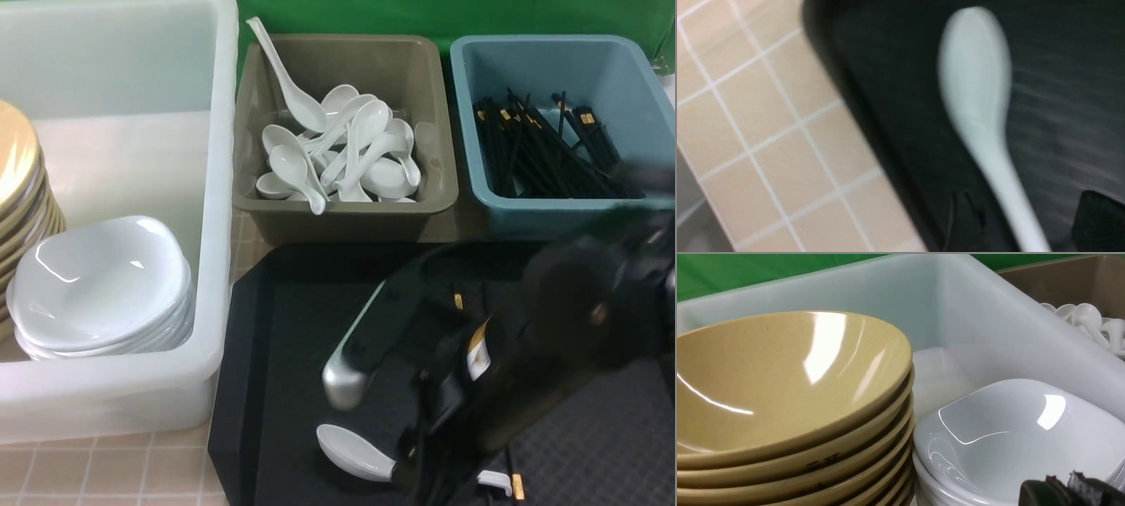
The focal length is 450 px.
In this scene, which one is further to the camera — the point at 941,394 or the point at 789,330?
the point at 941,394

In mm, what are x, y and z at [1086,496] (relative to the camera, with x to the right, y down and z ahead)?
(43, 27, 105)

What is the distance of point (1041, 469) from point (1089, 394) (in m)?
0.08

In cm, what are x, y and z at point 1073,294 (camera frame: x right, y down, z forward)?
(26.3, -13.2, 70.9)

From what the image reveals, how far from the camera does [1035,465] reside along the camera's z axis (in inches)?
12.42

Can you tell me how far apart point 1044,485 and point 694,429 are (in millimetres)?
314

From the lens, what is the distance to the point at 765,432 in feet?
1.23

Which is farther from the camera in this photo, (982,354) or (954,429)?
(982,354)

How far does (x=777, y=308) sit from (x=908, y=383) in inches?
15.06

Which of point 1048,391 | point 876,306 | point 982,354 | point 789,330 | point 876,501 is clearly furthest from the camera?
point 876,306

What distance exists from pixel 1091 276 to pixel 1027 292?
0.10 m

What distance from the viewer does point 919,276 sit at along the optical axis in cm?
64.8

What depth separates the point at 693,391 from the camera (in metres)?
0.37

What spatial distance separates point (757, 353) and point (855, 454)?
0.617ft

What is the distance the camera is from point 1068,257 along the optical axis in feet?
2.32

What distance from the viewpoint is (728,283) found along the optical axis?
25.50 inches

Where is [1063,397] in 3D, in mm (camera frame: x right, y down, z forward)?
(119, 13, 335)

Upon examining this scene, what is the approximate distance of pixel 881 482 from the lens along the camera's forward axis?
27.8 centimetres

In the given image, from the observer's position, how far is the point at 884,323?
0.37 metres

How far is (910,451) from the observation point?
0.31 meters

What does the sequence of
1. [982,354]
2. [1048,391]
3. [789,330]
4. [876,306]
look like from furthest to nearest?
[876,306] > [982,354] > [789,330] > [1048,391]

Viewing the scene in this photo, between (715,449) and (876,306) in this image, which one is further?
(876,306)

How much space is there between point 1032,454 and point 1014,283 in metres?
0.42
